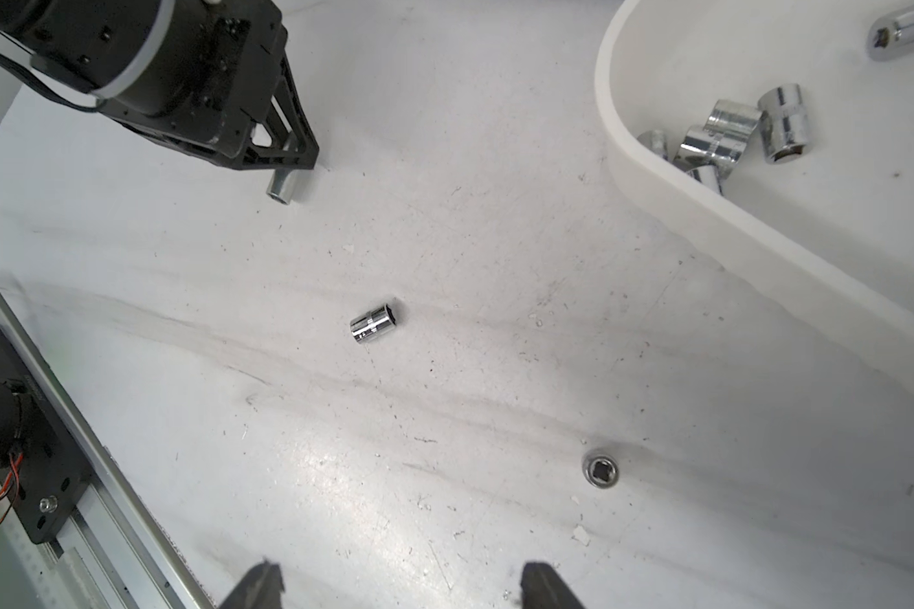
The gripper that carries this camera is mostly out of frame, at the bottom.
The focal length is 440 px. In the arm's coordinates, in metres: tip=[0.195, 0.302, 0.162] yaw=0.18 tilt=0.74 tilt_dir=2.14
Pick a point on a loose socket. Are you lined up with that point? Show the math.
Loose socket: at (375, 321)
Where the gripper would land if lowered vertically: (496, 501)
Gap right in the image ≈ -0.071 m
Gap up in the image ≈ 0.097 m
Image right, in the arm's axes = (cos(yaw), sin(yaw)) = (cos(0.18), sin(0.18)) = (0.984, 0.179)
Image up, in the arm's axes = (-sin(yaw), cos(yaw)) = (-0.179, 0.984)
Move = gap right * image right + gap up * image up = -0.071 * (0.984, 0.179) + 0.097 * (-0.179, 0.984) = (-0.087, 0.083) m
Goal = tip + move = (0.195, 0.302) + (-0.087, 0.083) = (0.108, 0.385) m
Distance to move = sqrt((-0.087)^2 + 0.083^2) = 0.120 m
Lined up (within 0.02 m)? 0.120 >= 0.02, so no
